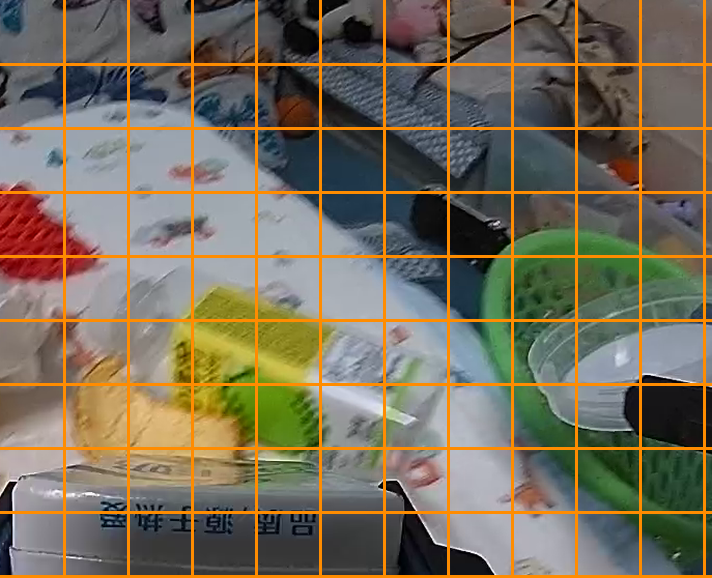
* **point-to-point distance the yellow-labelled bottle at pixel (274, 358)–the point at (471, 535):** 4.6 inches
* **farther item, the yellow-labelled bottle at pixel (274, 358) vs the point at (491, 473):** the point at (491, 473)
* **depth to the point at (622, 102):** 37.5 inches
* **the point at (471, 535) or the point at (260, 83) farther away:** the point at (260, 83)
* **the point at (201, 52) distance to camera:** 45.4 inches
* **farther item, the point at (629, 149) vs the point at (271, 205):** the point at (629, 149)
